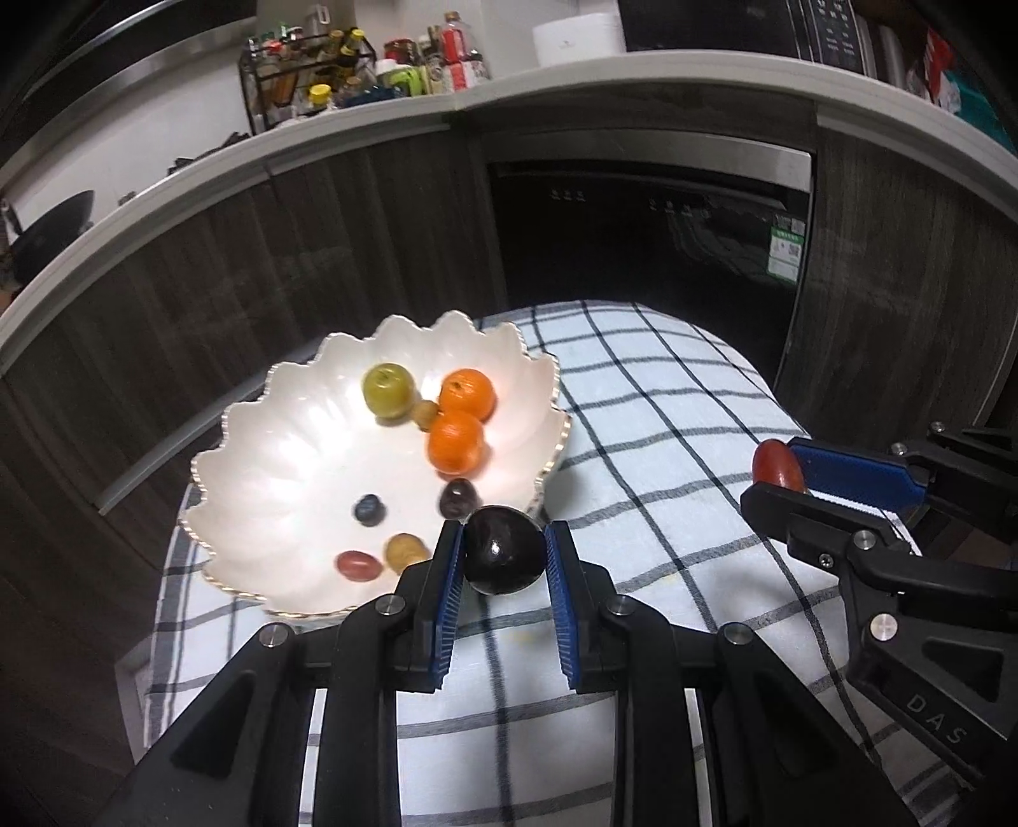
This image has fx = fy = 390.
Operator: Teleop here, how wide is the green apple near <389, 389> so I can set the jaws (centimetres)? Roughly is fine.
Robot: About 4 centimetres.
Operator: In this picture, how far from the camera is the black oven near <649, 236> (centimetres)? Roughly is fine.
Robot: About 51 centimetres.
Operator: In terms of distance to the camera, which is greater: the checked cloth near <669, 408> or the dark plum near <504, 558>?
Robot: The checked cloth.
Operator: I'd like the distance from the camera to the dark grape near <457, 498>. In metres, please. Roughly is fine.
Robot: About 0.24 metres.
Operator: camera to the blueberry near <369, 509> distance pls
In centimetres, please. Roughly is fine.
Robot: About 25 centimetres.
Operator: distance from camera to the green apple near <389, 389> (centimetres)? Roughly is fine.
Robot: About 31 centimetres.
